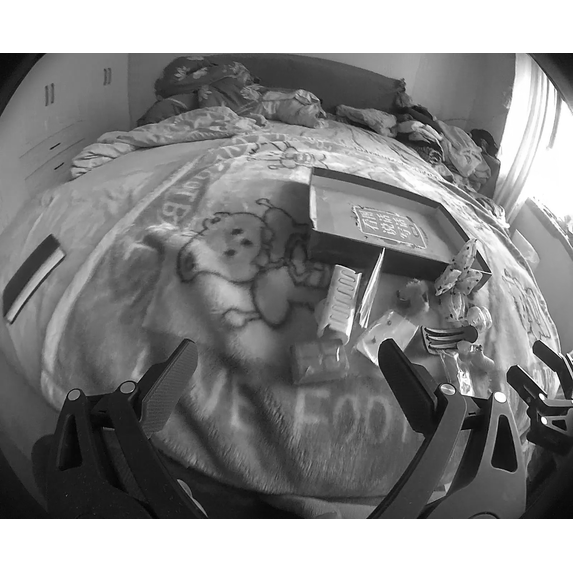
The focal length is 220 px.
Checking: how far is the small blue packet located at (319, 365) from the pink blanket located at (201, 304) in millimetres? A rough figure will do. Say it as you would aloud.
One hundred fourteen millimetres
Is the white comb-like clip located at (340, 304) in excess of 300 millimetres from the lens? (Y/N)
N
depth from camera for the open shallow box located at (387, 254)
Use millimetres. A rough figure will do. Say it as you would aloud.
Two hundred twenty-eight millimetres
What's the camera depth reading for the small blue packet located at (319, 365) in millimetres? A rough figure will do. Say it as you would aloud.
One hundred fifty-seven millimetres
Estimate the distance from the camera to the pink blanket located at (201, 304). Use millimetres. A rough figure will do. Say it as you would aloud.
One hundred eighty-seven millimetres
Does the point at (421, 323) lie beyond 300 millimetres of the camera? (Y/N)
N
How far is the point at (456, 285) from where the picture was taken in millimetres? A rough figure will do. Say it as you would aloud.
Two hundred eighteen millimetres
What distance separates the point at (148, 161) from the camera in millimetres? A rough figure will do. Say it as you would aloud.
Five hundred five millimetres
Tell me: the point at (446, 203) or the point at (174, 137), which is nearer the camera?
The point at (446, 203)
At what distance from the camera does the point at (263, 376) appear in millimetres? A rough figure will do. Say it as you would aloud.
One hundred sixty-two millimetres
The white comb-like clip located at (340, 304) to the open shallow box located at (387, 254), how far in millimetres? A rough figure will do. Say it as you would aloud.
Ninety-six millimetres
